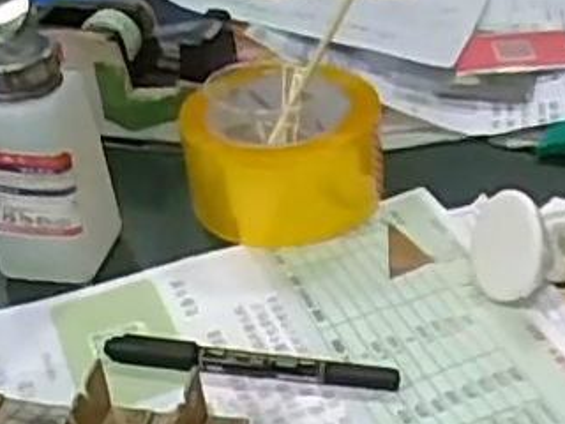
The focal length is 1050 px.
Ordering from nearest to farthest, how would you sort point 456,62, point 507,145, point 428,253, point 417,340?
1. point 417,340
2. point 428,253
3. point 507,145
4. point 456,62

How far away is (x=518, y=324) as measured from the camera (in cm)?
48.8

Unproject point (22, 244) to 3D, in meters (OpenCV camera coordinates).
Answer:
(-0.131, 0.016, 0.534)

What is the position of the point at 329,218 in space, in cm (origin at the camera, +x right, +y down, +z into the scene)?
(2.6, 0.3, 57.2)

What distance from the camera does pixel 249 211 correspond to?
1.817 feet

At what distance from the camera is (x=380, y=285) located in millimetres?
520

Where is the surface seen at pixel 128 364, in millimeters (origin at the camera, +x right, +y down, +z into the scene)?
(-71, 70, 491)

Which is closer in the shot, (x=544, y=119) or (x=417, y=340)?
(x=417, y=340)

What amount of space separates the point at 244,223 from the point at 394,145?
4.77 inches

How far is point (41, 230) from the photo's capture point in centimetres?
52.7

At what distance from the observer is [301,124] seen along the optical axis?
57.5cm

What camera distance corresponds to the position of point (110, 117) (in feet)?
2.122

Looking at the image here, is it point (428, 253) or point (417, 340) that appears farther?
point (428, 253)

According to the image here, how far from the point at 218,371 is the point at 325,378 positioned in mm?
50

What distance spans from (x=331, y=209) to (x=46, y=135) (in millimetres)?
158

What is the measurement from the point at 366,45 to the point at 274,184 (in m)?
0.177

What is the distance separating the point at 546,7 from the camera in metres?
0.749

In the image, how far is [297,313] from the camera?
1.678ft

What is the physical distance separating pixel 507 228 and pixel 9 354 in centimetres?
24.6

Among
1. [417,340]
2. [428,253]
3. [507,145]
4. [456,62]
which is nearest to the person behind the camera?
[417,340]

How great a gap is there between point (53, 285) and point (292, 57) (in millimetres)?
207

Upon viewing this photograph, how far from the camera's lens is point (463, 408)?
1.486ft
